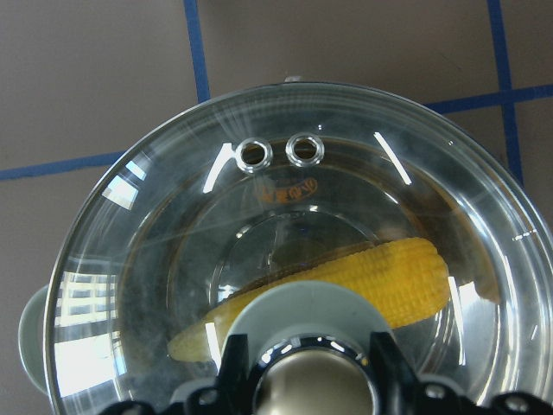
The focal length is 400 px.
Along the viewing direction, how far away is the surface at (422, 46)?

31.7 centimeters.

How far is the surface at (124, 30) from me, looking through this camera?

32.8 centimeters.

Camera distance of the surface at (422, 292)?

22.7 centimeters.

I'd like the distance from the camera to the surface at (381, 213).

24.6 centimeters.

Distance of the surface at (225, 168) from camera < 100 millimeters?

No.

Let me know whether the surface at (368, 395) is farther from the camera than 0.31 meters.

No.

